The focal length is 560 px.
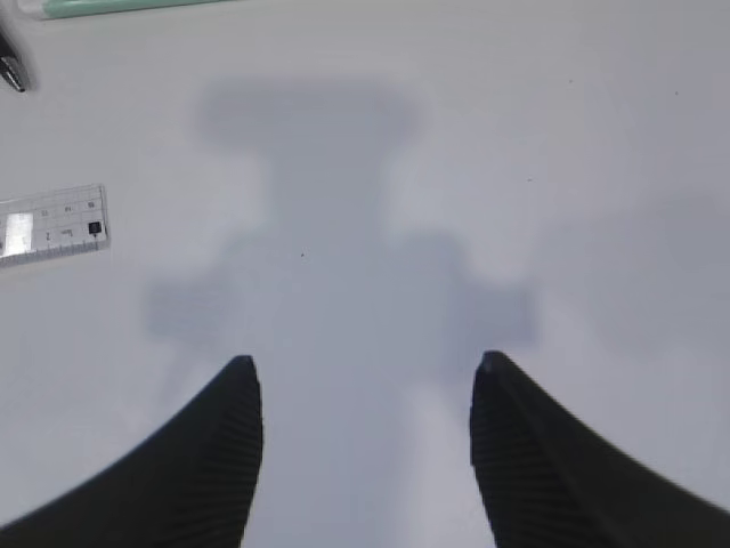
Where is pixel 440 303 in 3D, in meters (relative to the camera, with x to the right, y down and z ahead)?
(0.030, 0.021, 0.233)

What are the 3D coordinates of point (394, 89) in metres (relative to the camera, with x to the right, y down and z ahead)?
(0.012, -0.072, 0.247)

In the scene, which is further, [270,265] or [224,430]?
[270,265]

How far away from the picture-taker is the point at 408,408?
8.97 inches

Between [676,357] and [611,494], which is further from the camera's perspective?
[676,357]

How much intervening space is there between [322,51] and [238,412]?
0.193 meters

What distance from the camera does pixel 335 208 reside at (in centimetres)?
24.2

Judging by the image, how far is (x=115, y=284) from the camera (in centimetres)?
24.6

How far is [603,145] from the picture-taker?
0.235 meters

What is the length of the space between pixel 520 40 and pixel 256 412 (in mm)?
202

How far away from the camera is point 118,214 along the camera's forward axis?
250 millimetres

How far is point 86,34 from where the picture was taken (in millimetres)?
264

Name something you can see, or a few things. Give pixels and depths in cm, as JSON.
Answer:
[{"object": "ruler", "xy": [51, 224], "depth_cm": 25.0}]

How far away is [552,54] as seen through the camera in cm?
24.2

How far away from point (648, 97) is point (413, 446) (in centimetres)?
17.4

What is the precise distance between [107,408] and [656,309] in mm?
229

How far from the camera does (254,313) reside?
239 mm

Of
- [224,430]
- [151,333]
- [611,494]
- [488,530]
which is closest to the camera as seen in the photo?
[611,494]
